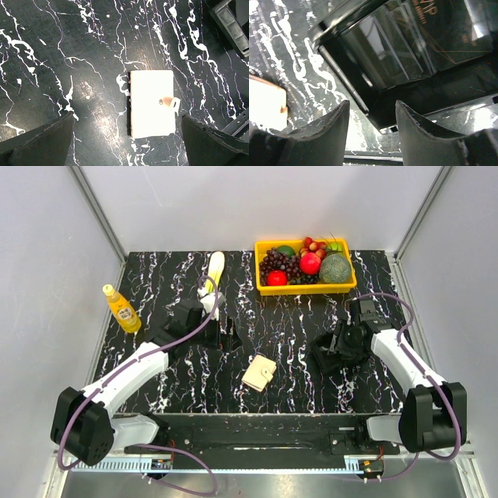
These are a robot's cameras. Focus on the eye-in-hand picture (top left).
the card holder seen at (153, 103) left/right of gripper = right
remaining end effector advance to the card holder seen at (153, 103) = 4 inches
